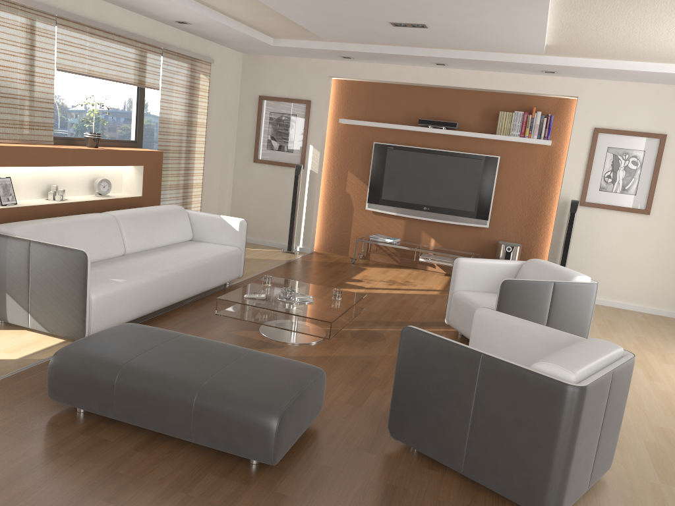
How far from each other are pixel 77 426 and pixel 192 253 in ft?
8.34

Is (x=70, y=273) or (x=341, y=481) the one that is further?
(x=70, y=273)

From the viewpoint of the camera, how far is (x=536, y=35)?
460cm

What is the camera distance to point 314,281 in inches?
250

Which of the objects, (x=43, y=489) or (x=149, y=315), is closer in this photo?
(x=43, y=489)

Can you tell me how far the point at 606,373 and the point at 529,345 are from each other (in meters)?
0.68

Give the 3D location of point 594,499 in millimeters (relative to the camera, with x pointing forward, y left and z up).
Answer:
(2777, -1223, -1170)

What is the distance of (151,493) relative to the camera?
2.44 meters

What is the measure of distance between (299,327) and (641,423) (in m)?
2.31

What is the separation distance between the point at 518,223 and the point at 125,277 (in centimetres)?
484

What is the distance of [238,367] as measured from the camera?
9.68 feet

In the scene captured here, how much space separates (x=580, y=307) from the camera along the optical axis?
180 inches

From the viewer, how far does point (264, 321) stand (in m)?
4.26

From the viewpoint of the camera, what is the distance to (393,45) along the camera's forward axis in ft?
20.7

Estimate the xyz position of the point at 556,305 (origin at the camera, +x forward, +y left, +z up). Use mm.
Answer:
(4512, -1692, -405)

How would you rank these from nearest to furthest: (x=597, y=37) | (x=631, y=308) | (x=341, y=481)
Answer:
(x=341, y=481) → (x=597, y=37) → (x=631, y=308)

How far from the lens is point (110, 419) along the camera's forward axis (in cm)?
299

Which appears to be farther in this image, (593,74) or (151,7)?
(593,74)

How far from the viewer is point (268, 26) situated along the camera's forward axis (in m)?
6.00

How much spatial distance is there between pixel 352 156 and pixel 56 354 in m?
5.36

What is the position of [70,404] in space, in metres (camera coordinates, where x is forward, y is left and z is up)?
(2.94, 1.34, -0.76)

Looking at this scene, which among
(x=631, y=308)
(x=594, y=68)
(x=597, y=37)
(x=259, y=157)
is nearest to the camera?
(x=597, y=37)

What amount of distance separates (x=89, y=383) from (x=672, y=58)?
5.45 meters
